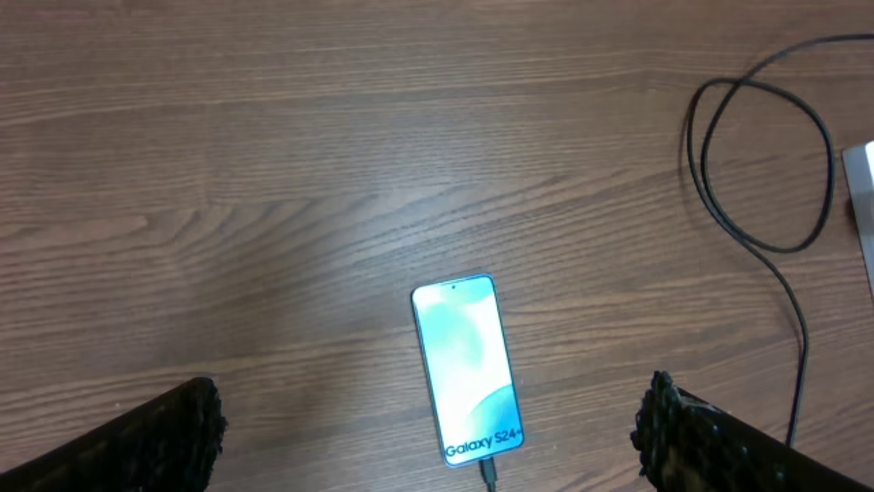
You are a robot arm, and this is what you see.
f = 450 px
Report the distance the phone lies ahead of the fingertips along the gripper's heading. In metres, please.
About 0.239 m along the axis.
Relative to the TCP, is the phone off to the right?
Yes.
